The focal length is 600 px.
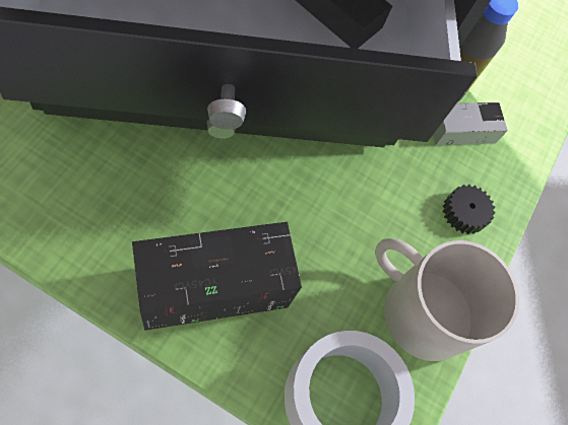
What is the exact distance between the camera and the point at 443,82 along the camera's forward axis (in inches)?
16.92

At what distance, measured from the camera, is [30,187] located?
560 mm

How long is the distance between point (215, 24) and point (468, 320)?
1.178ft

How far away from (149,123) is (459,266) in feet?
1.073

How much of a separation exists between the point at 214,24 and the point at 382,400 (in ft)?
1.186

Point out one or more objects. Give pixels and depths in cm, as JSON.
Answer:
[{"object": "gear", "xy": [468, 209], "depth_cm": 60.6}, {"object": "box", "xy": [214, 275], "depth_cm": 48.2}]

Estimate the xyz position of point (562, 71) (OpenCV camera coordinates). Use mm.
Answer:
(332, -168, 724)

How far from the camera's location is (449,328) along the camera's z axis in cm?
56.8

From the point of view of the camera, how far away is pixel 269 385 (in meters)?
0.524

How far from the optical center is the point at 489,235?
2.030ft

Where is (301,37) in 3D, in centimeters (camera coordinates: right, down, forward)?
(1.5, -15.4, 52.8)

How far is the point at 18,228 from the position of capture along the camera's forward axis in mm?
542

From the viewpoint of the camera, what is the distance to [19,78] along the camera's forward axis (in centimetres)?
43.3

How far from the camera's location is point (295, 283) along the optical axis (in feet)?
1.609
